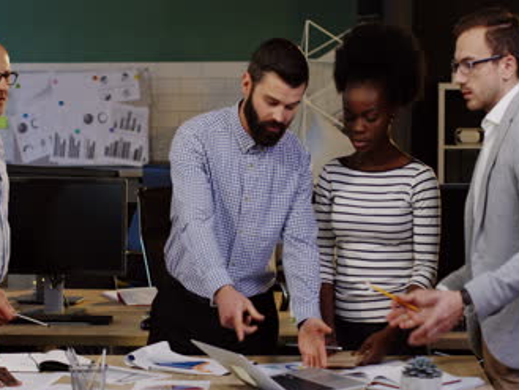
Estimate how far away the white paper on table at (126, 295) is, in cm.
455.1
